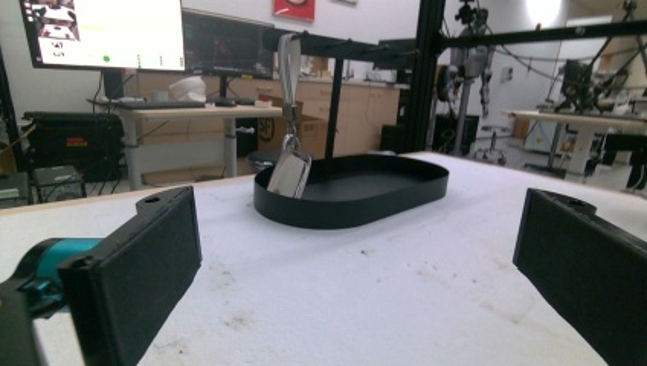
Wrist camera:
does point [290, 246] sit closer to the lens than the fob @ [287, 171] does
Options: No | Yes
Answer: Yes
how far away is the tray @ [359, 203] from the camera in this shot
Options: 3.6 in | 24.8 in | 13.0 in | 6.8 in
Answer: 13.0 in
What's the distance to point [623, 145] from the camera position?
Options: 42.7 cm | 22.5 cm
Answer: 42.7 cm
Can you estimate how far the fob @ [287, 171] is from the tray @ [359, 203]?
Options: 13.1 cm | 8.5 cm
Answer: 8.5 cm
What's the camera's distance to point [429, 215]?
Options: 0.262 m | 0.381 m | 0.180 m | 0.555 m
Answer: 0.381 m
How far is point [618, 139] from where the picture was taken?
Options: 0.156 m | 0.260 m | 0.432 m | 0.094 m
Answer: 0.432 m
